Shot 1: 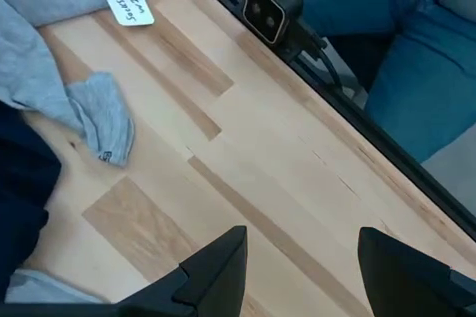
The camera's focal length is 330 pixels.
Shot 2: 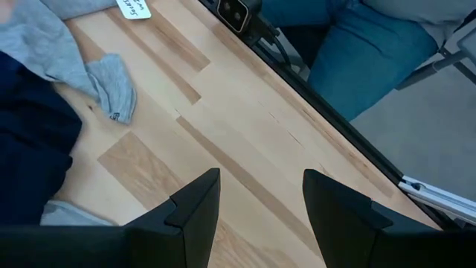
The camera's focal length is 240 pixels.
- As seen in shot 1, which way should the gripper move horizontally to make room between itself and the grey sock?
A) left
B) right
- B)
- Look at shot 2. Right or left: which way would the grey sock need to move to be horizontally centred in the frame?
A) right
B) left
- A)
